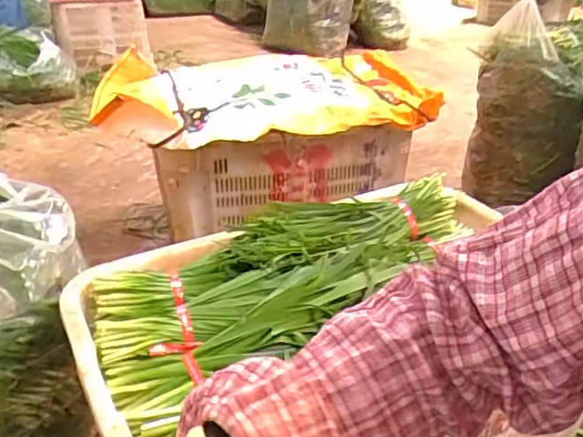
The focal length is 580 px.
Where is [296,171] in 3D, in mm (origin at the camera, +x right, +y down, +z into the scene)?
(13, -109, 1337)

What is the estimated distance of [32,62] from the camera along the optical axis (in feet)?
7.519

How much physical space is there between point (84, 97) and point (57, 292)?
1.849 m

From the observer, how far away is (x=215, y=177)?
4.262 ft

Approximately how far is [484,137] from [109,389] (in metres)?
1.210

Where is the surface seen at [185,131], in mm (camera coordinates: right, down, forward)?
(-218, -181, 1215)

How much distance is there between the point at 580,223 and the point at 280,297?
471 mm

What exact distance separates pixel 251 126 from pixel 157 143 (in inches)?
8.01

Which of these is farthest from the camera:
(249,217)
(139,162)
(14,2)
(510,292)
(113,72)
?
(14,2)

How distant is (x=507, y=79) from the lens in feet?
4.628

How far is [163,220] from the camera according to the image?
1570 millimetres

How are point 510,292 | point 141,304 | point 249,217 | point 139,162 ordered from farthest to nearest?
1. point 139,162
2. point 249,217
3. point 141,304
4. point 510,292

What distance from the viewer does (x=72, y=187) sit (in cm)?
175.3

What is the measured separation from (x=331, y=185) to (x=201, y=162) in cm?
31.6

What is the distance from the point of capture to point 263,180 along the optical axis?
1.328 metres

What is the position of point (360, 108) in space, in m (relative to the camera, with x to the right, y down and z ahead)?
(0.154, -0.245, 1.290)

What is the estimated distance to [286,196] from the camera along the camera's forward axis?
4.499 feet

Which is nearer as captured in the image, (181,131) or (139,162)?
(181,131)

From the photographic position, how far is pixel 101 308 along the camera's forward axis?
76.7cm

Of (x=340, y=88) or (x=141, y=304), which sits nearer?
(x=141, y=304)

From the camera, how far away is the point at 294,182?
1355 mm

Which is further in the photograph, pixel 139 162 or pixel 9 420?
pixel 139 162

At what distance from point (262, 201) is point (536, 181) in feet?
2.446
